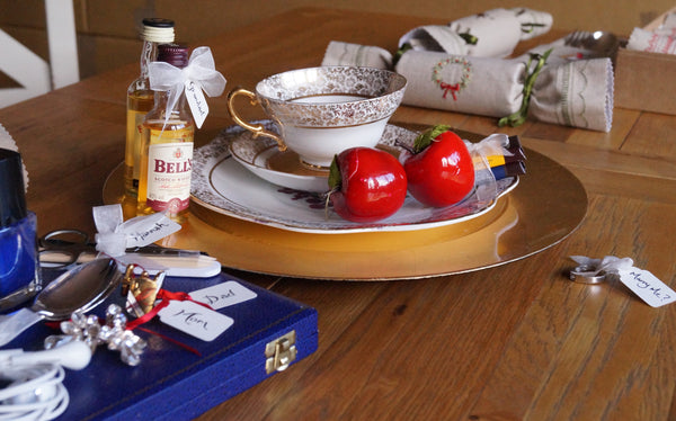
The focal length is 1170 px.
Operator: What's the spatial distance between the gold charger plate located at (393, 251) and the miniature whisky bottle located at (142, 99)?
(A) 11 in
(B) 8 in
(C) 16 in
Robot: (B) 8 in
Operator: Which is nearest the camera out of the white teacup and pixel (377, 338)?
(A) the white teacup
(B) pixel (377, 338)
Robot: (B) pixel (377, 338)
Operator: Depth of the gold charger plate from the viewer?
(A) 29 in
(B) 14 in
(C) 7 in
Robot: (A) 29 in
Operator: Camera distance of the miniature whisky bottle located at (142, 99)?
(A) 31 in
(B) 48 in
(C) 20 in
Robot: (A) 31 in
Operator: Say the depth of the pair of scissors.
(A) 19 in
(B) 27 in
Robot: (B) 27 in
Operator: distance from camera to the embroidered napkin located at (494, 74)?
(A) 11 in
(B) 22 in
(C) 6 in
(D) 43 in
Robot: (D) 43 in
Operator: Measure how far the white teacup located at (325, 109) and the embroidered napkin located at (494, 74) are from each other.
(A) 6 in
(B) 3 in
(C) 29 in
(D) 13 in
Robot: (D) 13 in
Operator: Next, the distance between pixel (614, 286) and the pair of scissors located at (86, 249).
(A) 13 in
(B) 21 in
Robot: (A) 13 in
